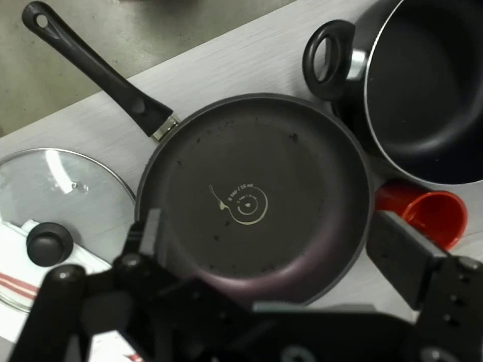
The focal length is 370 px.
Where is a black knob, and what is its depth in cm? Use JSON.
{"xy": [49, 240], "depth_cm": 46.4}
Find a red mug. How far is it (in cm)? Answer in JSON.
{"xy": [431, 210], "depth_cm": 50.9}
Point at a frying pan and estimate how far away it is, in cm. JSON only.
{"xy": [255, 180], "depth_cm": 51.4}
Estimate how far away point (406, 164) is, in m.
0.50
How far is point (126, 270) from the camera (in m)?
0.11
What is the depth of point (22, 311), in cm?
52.8
